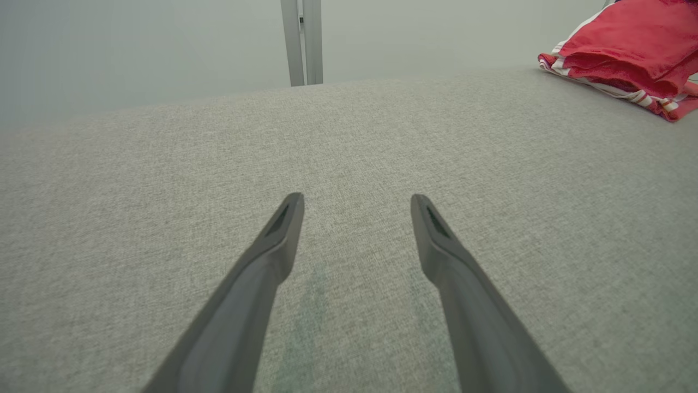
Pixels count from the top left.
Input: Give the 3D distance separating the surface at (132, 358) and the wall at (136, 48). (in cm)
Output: Roughly 59.4 cm.
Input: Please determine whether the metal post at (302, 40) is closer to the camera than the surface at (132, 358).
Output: No.
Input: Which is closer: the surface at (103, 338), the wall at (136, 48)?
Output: The surface at (103, 338).
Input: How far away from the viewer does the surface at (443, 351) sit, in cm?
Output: Roughly 10.7 cm.
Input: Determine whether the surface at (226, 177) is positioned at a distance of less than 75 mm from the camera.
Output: No.
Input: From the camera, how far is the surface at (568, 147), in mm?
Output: Roughly 222 mm.
